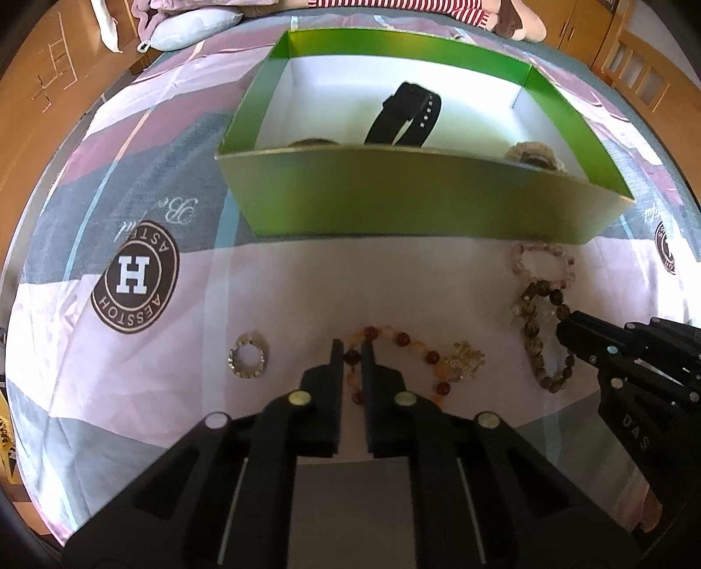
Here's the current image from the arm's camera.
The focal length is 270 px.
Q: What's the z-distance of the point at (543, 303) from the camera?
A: 15.1 cm
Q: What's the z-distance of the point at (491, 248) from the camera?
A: 16.7 cm
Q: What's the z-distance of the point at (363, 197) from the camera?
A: 13.2 cm
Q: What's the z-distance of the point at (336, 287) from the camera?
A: 15.3 cm
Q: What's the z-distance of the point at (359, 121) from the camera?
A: 21.1 cm
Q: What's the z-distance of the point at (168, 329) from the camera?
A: 13.9 cm
